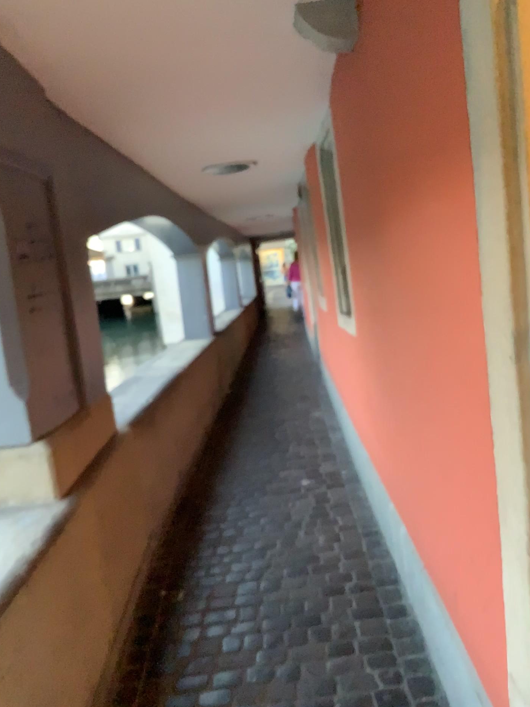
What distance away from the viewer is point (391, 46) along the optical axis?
147 centimetres

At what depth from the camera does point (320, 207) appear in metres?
4.00

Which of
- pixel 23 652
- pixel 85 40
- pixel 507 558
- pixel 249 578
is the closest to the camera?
pixel 507 558

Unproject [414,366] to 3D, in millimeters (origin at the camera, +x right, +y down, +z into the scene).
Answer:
(423, 36, 1729)

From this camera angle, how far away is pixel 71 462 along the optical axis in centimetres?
219

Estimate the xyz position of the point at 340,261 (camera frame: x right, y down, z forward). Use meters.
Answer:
(0.46, -0.56, 3.68)

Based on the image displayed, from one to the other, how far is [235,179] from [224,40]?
259 cm

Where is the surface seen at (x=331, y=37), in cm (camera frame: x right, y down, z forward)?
(21, -100, 191)

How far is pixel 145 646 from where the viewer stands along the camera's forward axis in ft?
7.50

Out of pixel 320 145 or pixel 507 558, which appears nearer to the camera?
pixel 507 558

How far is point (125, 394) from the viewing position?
3511 millimetres

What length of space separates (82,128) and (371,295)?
1531 millimetres

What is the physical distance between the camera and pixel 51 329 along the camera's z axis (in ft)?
7.22

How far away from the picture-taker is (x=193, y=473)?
13.6ft

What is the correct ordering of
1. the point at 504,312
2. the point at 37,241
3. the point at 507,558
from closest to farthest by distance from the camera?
the point at 504,312
the point at 507,558
the point at 37,241

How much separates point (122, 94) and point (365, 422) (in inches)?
72.5

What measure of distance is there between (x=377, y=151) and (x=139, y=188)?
7.19ft

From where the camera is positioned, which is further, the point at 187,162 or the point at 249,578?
the point at 187,162

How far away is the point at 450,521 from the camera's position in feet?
4.96

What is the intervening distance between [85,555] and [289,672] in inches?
30.5

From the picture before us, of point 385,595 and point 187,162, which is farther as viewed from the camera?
point 187,162

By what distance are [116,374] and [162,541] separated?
3.85ft

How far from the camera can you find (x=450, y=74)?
108 cm
